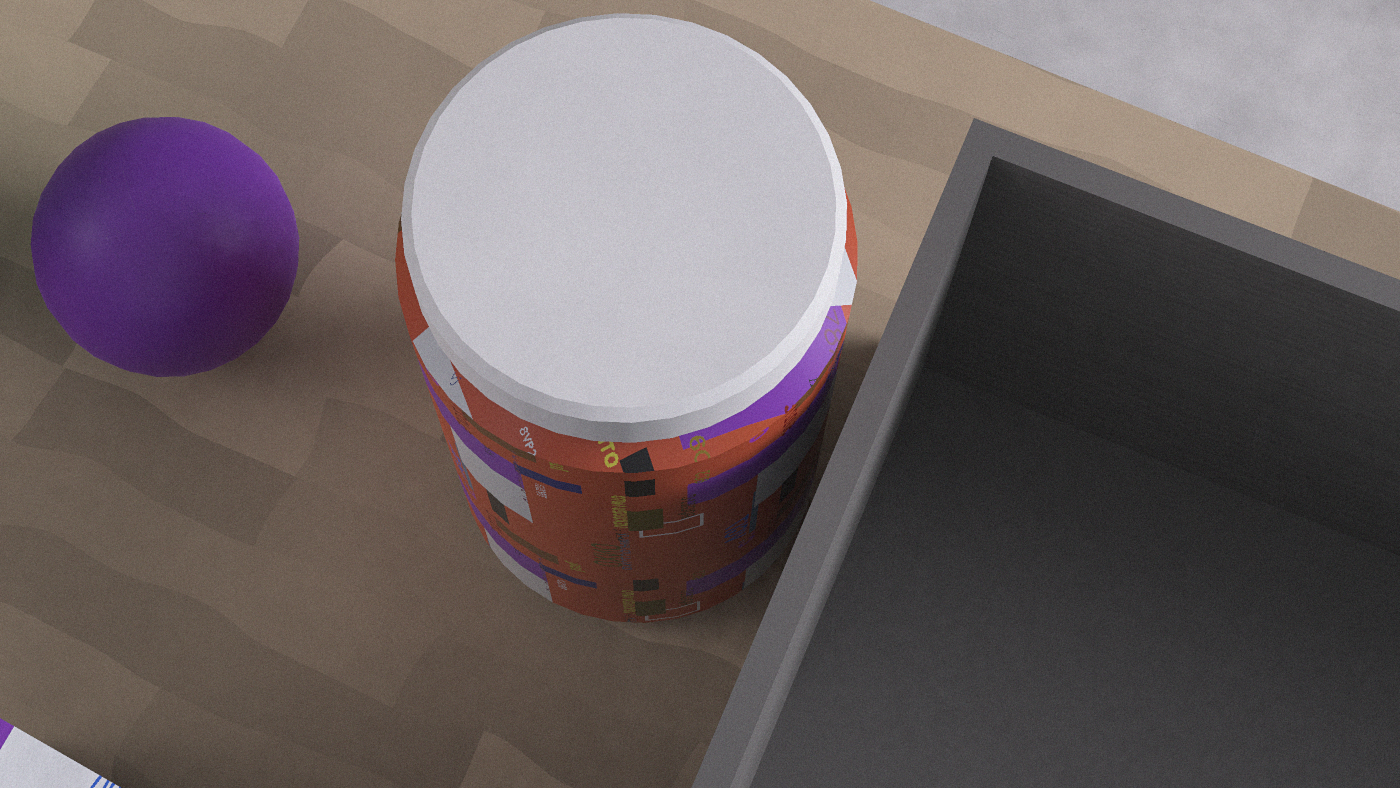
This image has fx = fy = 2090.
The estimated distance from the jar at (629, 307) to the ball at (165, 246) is 14.3 cm.
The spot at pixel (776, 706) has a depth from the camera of 42.5 cm.
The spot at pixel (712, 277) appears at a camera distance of 35.4 cm.
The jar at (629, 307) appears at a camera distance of 35.2 cm.
